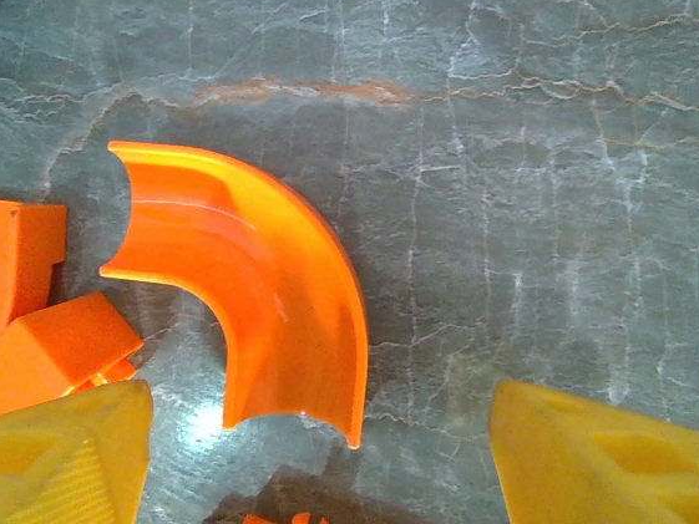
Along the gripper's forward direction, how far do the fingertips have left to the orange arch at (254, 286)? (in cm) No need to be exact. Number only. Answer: 3
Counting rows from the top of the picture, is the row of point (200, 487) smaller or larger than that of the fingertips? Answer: larger
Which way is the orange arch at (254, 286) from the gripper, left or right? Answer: left
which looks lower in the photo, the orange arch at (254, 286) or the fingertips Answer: the fingertips
